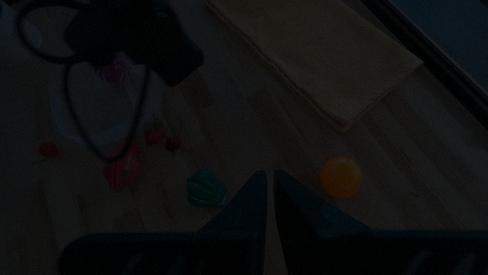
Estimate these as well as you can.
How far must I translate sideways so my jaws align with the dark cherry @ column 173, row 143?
left: 12.5 centimetres
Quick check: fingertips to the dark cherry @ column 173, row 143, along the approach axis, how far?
26.8 centimetres
